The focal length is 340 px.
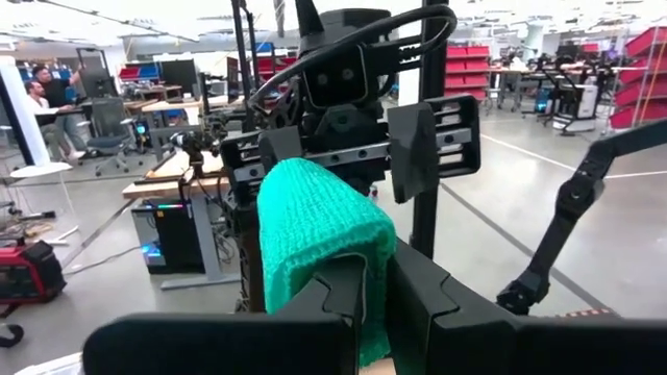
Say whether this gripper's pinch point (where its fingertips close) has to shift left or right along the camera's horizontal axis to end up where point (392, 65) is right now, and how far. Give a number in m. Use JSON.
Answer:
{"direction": "right", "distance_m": 0.029}

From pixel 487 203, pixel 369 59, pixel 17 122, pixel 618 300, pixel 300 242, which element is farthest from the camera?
pixel 487 203

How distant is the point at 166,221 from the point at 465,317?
2368 mm

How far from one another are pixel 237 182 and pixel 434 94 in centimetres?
41.1

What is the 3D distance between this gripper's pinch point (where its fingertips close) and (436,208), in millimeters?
547

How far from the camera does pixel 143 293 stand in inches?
84.64

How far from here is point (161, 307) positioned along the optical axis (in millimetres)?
2022

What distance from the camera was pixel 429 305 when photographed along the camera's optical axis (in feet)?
0.20

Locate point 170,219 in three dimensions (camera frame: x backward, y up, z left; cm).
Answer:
(-213.6, -18.5, 105.1)

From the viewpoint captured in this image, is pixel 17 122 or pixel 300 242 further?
pixel 17 122

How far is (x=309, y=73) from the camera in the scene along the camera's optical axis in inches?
9.31

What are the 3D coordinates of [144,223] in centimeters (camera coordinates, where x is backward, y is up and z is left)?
(-217.8, -21.6, 124.3)

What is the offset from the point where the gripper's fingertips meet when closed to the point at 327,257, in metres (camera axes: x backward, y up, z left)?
(0.029, 0.003, 0.012)

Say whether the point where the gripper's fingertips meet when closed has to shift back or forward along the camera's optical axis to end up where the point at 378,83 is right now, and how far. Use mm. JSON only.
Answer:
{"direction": "forward", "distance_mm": 127}

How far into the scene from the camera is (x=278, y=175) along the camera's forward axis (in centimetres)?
13.5

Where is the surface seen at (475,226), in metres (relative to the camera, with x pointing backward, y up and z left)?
(-2.839, -0.306, -1.182)

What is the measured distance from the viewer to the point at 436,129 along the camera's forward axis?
226 millimetres

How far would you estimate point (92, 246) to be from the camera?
2720mm

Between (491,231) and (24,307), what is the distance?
3278 millimetres

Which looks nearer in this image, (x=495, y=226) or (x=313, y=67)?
(x=313, y=67)

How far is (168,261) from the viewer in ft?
7.46

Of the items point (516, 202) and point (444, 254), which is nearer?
point (444, 254)

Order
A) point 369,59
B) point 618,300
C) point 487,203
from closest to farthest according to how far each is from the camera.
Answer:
point 369,59 < point 618,300 < point 487,203

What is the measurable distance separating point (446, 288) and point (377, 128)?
185 millimetres

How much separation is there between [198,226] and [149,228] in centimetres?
37.6

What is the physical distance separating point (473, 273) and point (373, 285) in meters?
2.43

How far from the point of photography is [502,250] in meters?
2.50
